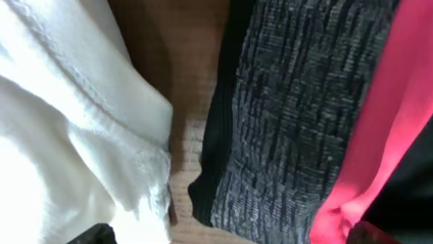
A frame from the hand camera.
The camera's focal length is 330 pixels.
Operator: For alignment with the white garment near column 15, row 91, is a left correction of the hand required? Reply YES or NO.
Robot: YES.
